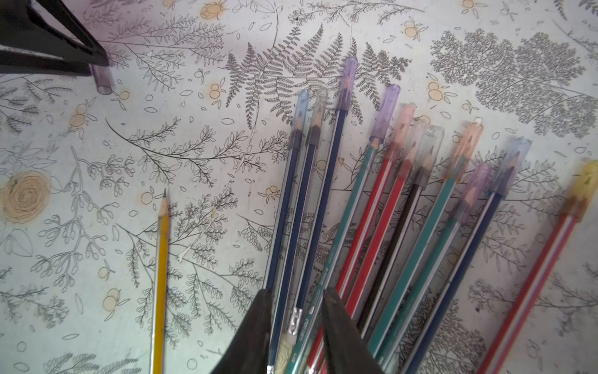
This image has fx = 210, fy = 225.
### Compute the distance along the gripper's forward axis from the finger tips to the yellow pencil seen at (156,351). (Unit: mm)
Around 13 mm.

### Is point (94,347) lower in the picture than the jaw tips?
Yes.

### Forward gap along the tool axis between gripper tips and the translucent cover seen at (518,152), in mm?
Around 91 mm.

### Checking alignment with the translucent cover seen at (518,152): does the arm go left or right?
Right.

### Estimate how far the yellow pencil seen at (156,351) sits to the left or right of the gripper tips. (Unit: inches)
3.5 in left.

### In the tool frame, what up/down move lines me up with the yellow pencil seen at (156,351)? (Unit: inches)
2.5 in down.

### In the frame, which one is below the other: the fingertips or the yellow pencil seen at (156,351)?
The yellow pencil seen at (156,351).

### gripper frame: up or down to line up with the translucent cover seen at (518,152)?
Up.

